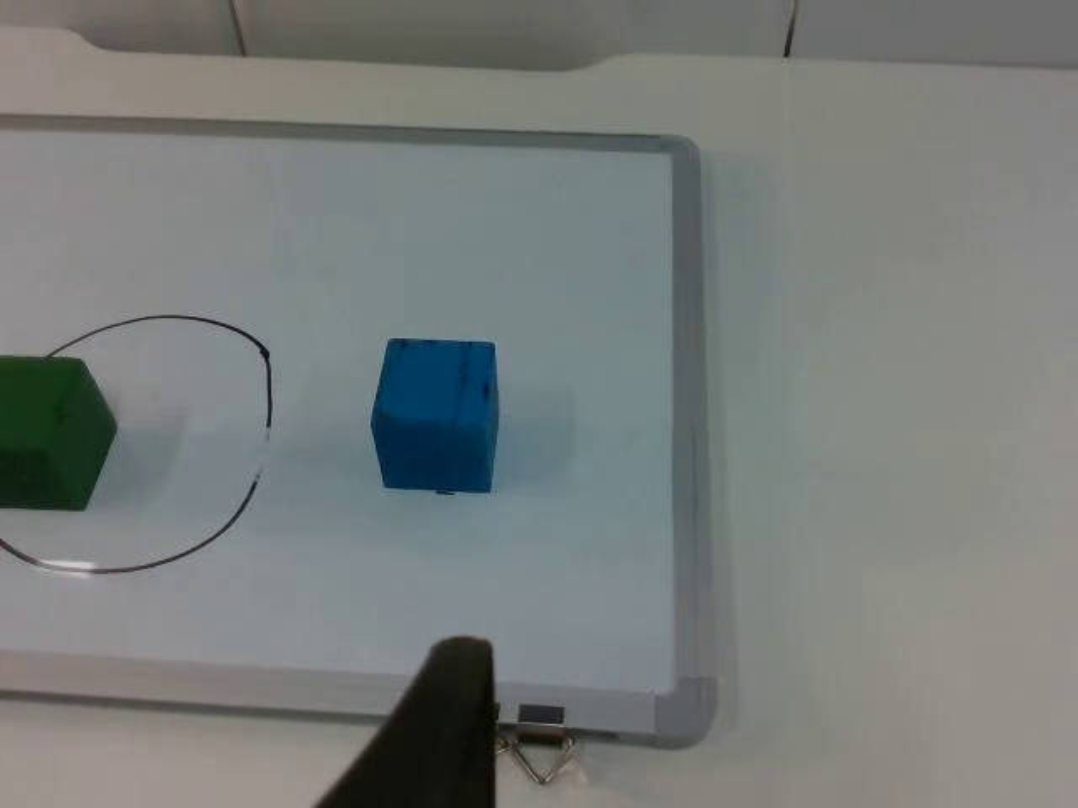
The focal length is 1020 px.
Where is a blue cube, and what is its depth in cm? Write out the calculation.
Position in the image: (437, 414)
Endpoints: (432, 490), (437, 340)
Size in pixels = √((437 - 432)² + (490 - 340)²) = 150 px
Real size ≈ 6.9 cm
Distance from the camera = focal length · real size / size in pixels = 1020 · 6.9 / 150 = 46.9 cm
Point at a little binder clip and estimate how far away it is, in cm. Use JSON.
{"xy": [543, 753], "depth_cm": 40.1}
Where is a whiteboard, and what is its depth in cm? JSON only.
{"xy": [681, 421], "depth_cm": 50.2}
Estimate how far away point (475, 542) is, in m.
0.458
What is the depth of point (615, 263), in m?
0.577
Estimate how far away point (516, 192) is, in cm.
61.8
